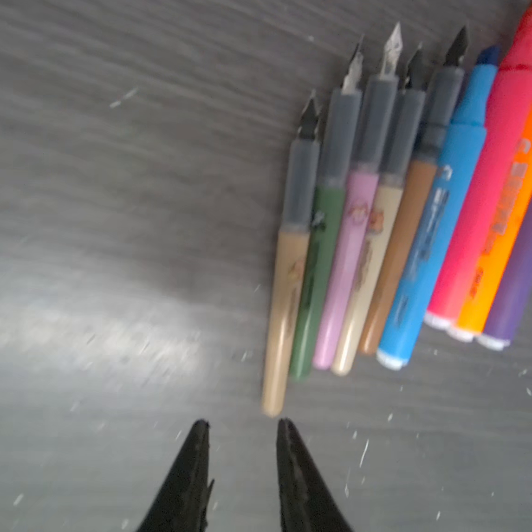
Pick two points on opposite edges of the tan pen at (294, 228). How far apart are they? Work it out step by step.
True size: about 12.7 cm
Opposite edges: (269, 415), (313, 93)
Size in pixels = sqrt((313 - 269)^2 + (415 - 93)^2) = 325 px
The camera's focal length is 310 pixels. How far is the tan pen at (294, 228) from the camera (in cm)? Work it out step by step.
Depth = focal length * true size / size in pixels = 310 * 12.7 / 325 = 12.1 cm
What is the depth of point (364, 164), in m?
0.117
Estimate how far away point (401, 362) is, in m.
0.141
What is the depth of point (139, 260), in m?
0.118
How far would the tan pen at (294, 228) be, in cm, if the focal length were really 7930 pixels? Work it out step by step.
Depth = focal length * true size / size in pixels = 7930 * 12.7 / 325 = 309.9 cm
